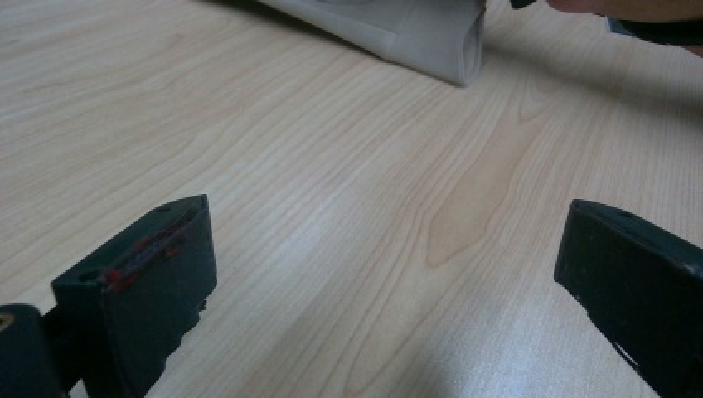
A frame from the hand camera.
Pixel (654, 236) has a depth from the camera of 68 millimetres.
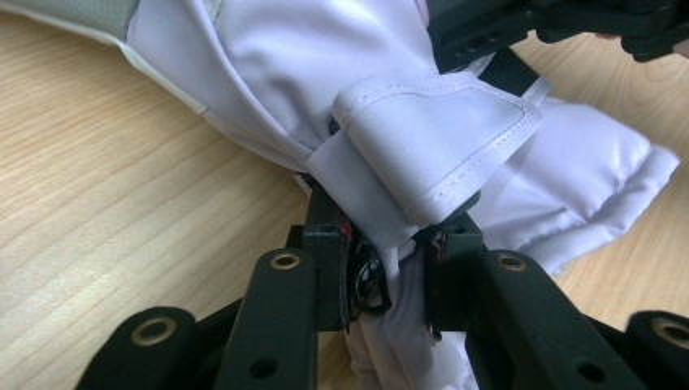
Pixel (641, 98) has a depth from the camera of 207 millimetres.
